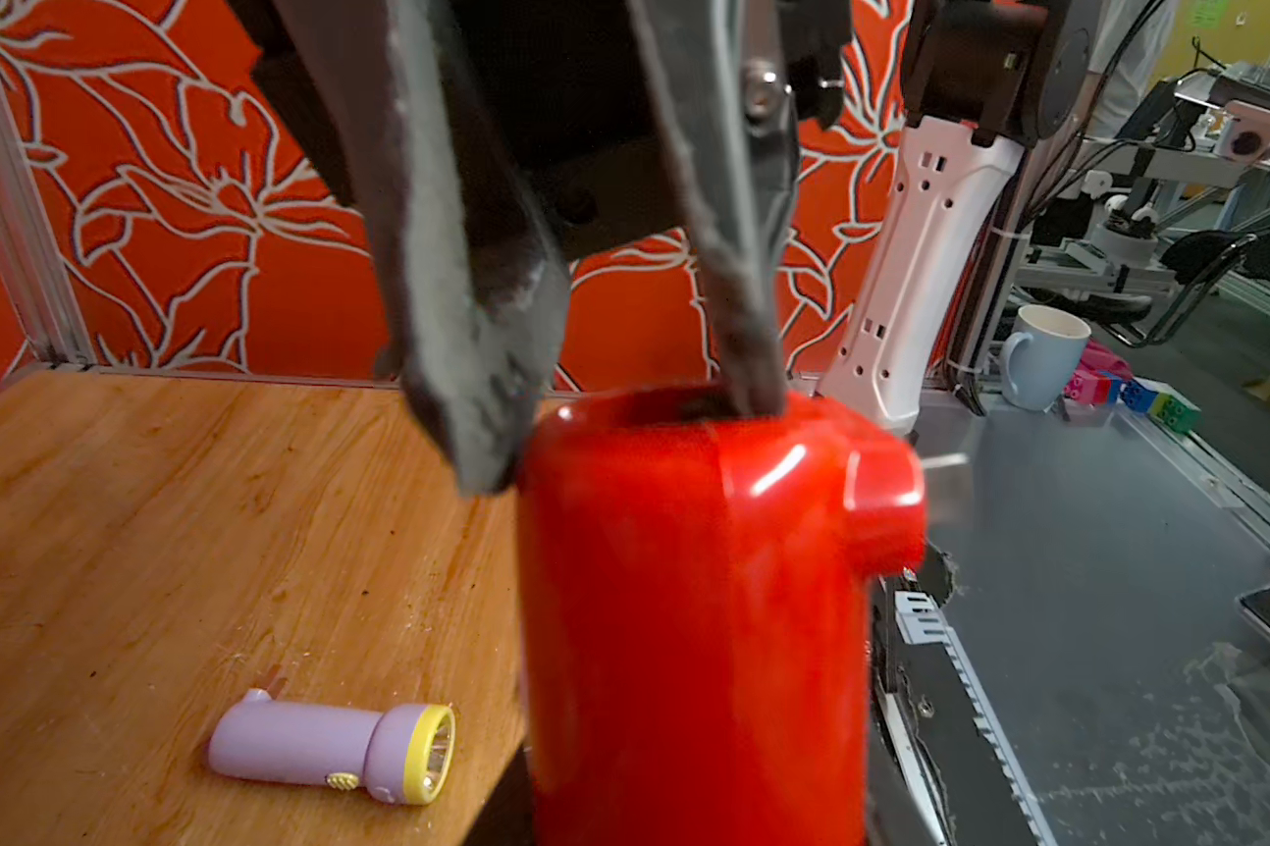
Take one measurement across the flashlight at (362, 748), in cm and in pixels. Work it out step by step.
Actual span ≈ 12.7 cm
Opposite edges: (212, 735), (451, 757)
Apparent span = sqrt((451 - 212)^2 + (757 - 735)^2) = 240 px
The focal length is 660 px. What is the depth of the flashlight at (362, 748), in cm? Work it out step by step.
Depth = focal length * actual span / apparent span = 660 * 12.7 / 240 = 34.9 cm
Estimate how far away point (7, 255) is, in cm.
64.9
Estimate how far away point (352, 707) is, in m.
0.411
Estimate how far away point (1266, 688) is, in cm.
50.3
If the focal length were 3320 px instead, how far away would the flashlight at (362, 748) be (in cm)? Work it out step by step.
Depth = focal length * actual span / apparent span = 3320 * 12.7 / 240 = 175.7 cm
